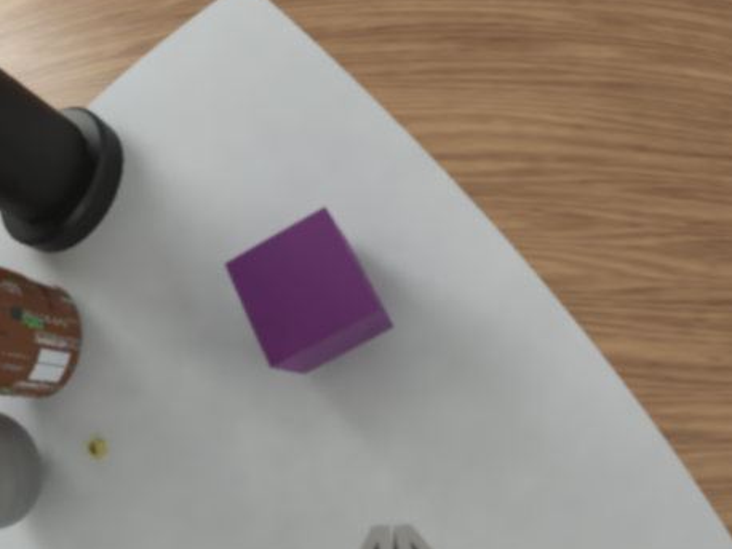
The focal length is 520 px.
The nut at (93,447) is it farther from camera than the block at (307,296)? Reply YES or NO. YES
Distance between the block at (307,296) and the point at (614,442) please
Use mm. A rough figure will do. 145 mm
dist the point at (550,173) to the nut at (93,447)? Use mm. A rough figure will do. 268 mm
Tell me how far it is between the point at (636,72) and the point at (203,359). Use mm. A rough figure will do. 267 mm
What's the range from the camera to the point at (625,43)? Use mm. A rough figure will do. 243 mm
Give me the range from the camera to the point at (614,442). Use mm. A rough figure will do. 200 mm
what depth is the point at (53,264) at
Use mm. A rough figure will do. 269 mm
